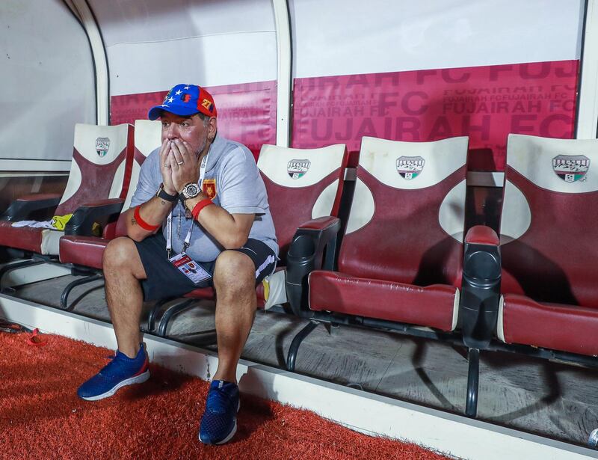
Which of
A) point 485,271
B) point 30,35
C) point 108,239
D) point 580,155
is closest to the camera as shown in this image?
point 485,271

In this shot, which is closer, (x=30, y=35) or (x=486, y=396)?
(x=486, y=396)

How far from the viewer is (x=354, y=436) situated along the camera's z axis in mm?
1260

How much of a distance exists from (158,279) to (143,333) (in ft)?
1.21

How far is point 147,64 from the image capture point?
3.04 meters

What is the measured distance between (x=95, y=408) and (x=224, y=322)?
490 mm

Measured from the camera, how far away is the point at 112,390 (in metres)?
1.37

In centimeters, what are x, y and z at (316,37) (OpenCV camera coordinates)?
(10, -111, 244)

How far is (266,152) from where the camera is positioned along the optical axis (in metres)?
2.23

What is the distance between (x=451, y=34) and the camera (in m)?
2.12

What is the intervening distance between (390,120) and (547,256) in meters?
1.06

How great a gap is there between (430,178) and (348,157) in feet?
2.06

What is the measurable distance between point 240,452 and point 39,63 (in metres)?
2.97

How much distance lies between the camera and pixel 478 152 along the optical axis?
6.92 feet

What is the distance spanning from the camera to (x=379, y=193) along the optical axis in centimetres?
193

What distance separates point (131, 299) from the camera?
1.46m

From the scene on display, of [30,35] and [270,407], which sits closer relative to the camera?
[270,407]

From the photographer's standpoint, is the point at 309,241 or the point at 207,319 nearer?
the point at 309,241

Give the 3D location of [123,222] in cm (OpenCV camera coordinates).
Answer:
(-94, -4, 229)

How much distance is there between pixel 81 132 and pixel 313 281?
2268mm

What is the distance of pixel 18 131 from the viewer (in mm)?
2836

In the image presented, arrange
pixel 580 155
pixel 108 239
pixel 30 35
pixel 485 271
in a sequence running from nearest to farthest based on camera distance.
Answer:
pixel 485 271 < pixel 580 155 < pixel 108 239 < pixel 30 35

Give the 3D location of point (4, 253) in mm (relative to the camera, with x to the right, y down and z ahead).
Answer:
(-1848, 150, 2660)
